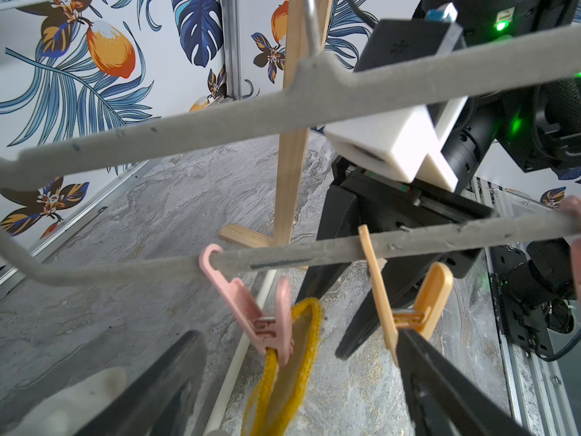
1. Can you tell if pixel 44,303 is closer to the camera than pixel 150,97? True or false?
true
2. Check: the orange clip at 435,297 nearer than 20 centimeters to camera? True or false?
true
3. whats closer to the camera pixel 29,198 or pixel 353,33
pixel 29,198
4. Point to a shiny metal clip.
no shiny metal clip visible
